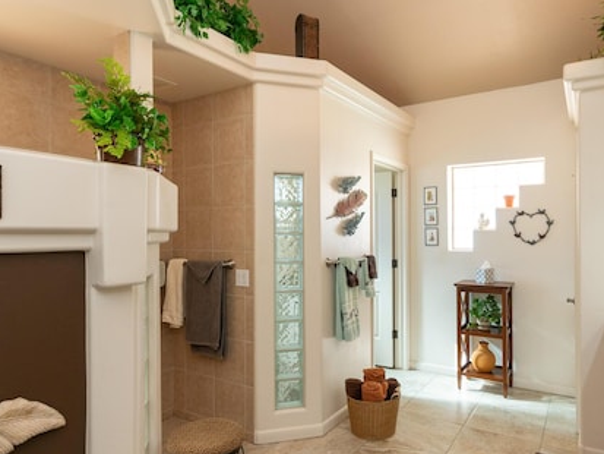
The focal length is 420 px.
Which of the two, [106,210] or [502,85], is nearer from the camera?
[106,210]

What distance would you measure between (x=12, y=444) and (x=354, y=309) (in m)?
2.25

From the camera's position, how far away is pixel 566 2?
285 cm

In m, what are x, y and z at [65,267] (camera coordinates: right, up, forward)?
(-0.80, -0.14, 1.47)

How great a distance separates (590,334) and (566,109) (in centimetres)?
196

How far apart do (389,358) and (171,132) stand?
3.02 m

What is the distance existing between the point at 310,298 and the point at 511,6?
2.58 m

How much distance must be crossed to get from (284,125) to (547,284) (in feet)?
8.66

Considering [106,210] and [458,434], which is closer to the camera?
[106,210]

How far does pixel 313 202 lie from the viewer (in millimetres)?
2964

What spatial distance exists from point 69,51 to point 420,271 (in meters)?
3.39

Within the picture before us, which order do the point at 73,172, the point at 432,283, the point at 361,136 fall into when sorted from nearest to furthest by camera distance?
the point at 73,172 → the point at 361,136 → the point at 432,283

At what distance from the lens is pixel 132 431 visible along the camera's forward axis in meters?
1.63

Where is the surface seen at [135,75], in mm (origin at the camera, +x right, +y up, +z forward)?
(-815, 746, 2119)

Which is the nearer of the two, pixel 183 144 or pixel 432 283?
pixel 183 144

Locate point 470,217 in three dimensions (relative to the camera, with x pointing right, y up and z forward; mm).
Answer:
(1679, 94, 4051)

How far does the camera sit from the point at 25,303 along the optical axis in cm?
137

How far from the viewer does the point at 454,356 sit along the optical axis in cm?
402

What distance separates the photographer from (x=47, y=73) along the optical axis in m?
2.64

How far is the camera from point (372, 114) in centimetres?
360

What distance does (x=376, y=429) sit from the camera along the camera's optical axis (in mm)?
2807

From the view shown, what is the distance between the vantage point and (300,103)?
294cm

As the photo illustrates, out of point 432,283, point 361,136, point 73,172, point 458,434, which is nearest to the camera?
point 73,172
